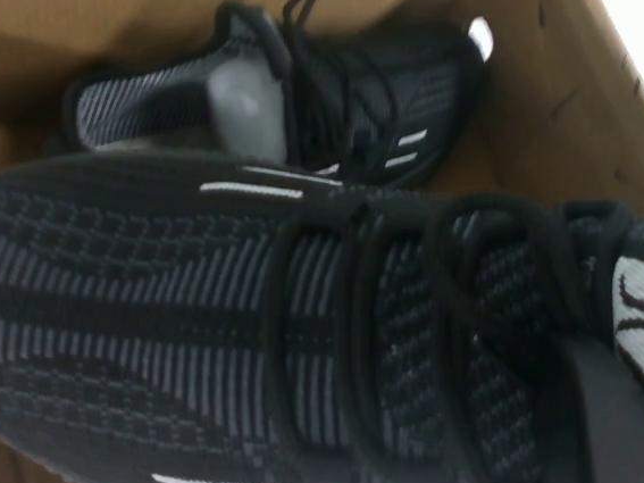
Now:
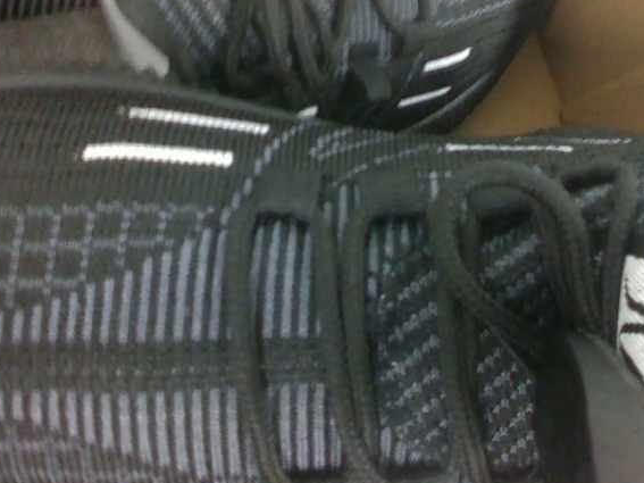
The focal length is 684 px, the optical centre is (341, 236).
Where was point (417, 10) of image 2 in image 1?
[391, 112]
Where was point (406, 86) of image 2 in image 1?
[388, 153]
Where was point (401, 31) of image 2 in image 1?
[382, 123]
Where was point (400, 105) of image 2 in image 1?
[387, 164]
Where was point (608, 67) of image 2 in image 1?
[518, 140]
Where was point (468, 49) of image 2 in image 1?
[425, 130]
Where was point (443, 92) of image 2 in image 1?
[413, 156]
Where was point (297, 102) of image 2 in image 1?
[327, 162]
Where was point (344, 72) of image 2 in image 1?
[352, 145]
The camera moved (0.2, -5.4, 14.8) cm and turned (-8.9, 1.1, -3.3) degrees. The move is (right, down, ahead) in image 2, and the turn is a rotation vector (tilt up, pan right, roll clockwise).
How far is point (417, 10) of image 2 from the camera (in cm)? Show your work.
In image 1: (391, 112)
Lens distortion: small
Corrected for the turn = (391, 112) rotated by (8.9, -1.1, 3.3) degrees = (390, 1)
Shift in x = 390 - 417 = -27 px
Pixels from centre = 390 - 341 = 49 px
Depth = (focal length × move right - pixels from centre × move ahead) / shift = (684 × 0.2 - 49 × 14.8) / (-27) = (136.8 - 725.2) / (-27) = -588.4 / (-27) = 21.8 cm
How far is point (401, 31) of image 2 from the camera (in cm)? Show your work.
In image 1: (382, 123)
Lens distortion: small
Corrected for the turn = (382, 123) rotated by (8.9, -1.1, 3.3) degrees = (380, 13)
Shift in x = 380 - 401 = -21 px
Pixels from centre = 380 - 341 = 39 px
Depth = (focal length × move right - pixels from centre × move ahead) / shift = (684 × 0.2 - 39 × 14.8) / (-21) = (136.8 - 577.2) / (-21) = -440.4 / (-21) = 21.0 cm
